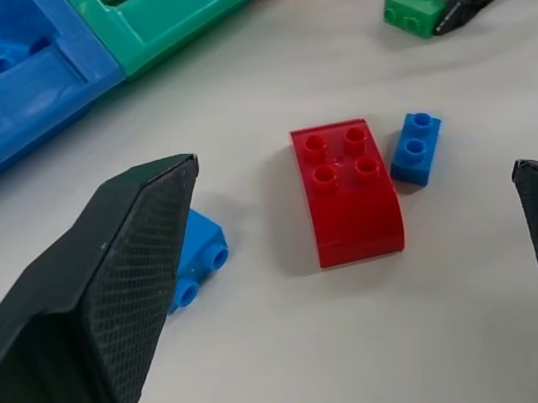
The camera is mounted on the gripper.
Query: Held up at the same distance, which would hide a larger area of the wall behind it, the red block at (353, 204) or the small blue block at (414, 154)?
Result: The red block.
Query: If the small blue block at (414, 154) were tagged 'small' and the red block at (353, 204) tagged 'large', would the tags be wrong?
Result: No.
